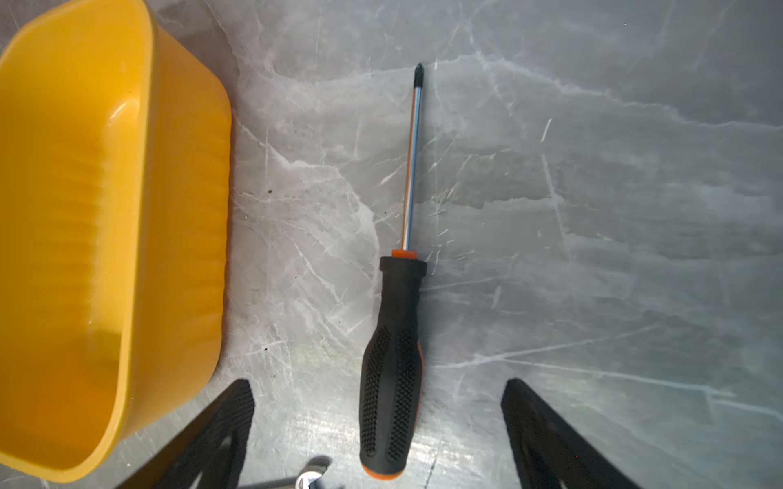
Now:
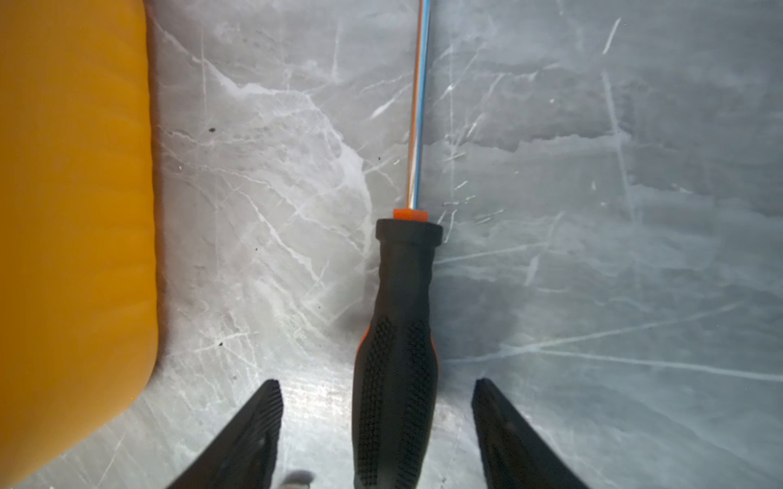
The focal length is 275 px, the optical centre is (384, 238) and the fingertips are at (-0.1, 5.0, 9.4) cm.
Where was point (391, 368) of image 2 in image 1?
[387, 364]
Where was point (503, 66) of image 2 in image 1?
[471, 150]
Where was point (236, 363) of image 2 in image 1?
[276, 364]
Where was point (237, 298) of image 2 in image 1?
[280, 314]
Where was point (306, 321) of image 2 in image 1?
[329, 332]
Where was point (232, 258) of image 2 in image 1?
[278, 283]
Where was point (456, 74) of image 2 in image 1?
[438, 155]
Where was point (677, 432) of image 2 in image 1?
[618, 431]
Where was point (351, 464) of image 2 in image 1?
[360, 450]
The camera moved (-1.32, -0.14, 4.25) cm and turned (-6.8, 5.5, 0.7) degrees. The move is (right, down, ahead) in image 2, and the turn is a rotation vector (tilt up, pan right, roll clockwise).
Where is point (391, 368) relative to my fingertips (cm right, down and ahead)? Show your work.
Match in image 1: (387, 364)
Lens distortion: small
With the camera's turn undone = (387, 364) rotated by (6.8, -5.5, -0.7) degrees = (362, 327)
Parallax in y = 327 - 368 = -41 px
Pixels from centre = 327 - 238 = 89 px
Depth = (focal length · move down - pixels from centre · move ahead) / parallax = (275 · (-0.14) - 89 · 4.25) / (-41) = (-38.5 - 378.25) / (-41) = -416.75 / (-41) = 10.2 cm
Right of the camera ≈ 0.3 cm
Down from the camera ≈ 4.5 cm
Offset = (right, down, depth) - fingertips = (0.3, 4.5, 10.2) - (-0.1, 5.0, 9.4) = (0.4, -0.5, 0.8) cm
Between the fingers? maybe
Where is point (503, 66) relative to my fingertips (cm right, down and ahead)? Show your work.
Match in image 1: (471, 150)
Lens distortion: small
With the camera's turn undone = (471, 150) rotated by (6.8, -5.5, -0.7) degrees = (445, 114)
Parallax in x = 445 - 503 = -58 px
Pixels from centre = 445 - 384 = 61 px
Depth = (focal length · move right - pixels from centre · move ahead) / parallax = (275 · (-1.32) - 61 · 4.25) / (-58) = (-363 - 259.25) / (-58) = -622.25 / (-58) = 10.7 cm
Right of the camera ≈ 4.6 cm
Down from the camera ≈ -6.3 cm
Offset = (right, down, depth) - fingertips = (4.6, -6.3, 10.7) - (-0.1, 5.0, 9.4) = (4.7, -11.3, 1.3) cm
Between the fingers? no
